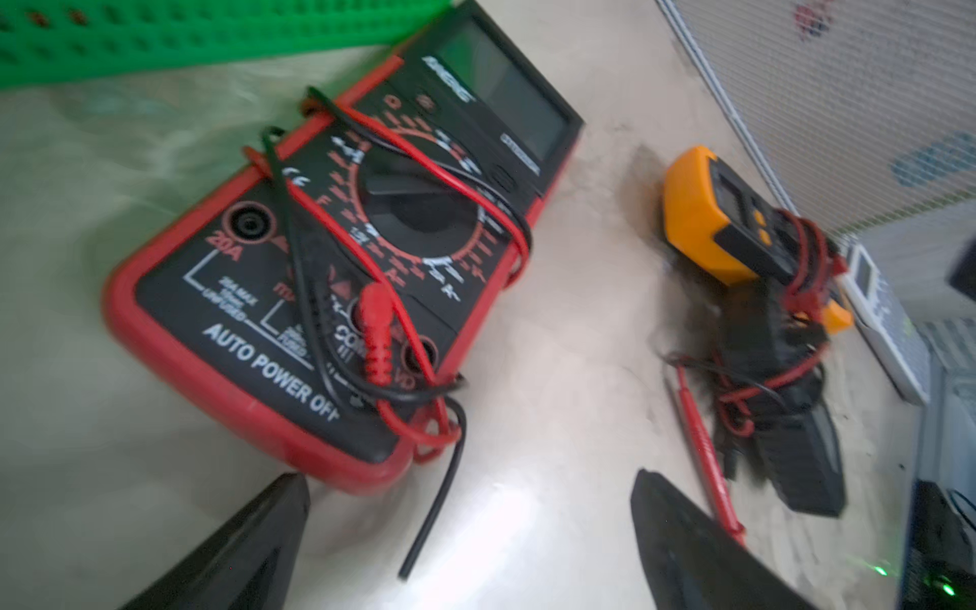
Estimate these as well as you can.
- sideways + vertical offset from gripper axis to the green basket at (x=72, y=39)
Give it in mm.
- 114 millimetres left; 106 millimetres up
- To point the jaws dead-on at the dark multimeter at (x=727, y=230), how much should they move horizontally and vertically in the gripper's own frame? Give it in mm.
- 141 millimetres right; 34 millimetres up
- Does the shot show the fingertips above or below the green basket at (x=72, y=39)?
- Below
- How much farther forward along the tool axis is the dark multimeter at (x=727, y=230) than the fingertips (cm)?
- About 12.1 centimetres
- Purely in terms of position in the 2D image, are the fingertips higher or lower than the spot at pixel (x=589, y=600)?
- Higher
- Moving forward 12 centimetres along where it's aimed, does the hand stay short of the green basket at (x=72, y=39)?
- No
